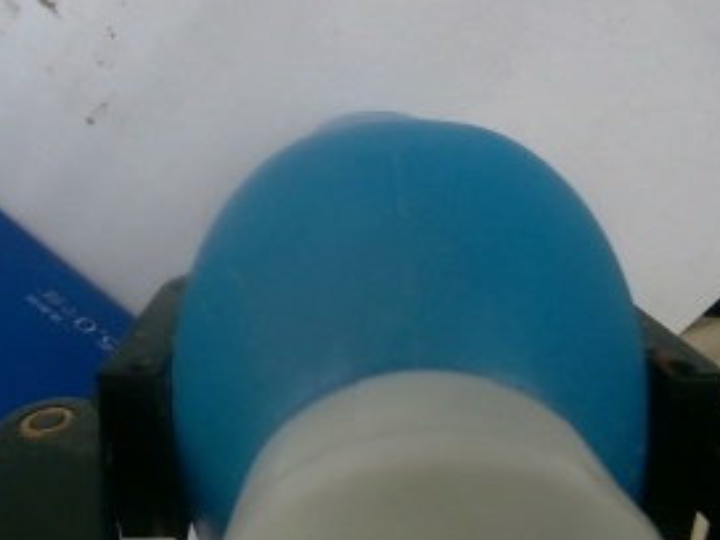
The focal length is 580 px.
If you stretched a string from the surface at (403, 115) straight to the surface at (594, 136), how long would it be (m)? They're about 0.072 m apart.
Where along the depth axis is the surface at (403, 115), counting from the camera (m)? It's 0.214 m away.
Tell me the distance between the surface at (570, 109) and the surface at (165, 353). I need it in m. I'd say 0.188 m.
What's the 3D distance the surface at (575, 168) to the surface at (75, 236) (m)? Around 0.194 m, point to point.
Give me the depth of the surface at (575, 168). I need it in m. 0.222 m, roughly.
